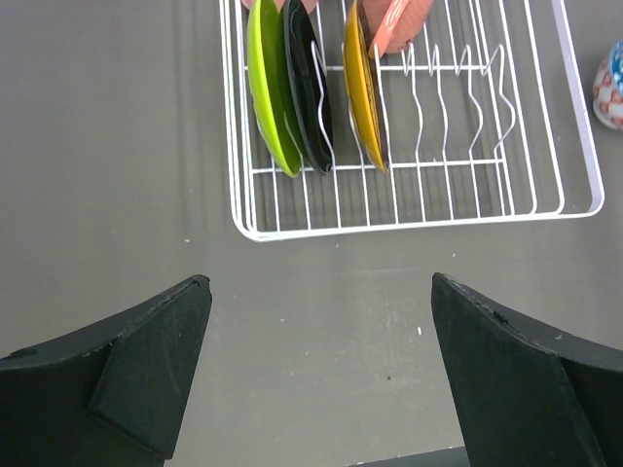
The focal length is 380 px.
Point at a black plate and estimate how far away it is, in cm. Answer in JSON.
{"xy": [306, 87], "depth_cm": 29.7}
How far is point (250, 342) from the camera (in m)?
0.36
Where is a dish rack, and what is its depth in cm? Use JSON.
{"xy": [481, 156], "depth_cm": 43.4}
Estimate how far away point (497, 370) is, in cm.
9.1
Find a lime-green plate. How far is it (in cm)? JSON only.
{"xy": [269, 83], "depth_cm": 26.2}
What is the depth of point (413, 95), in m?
0.43
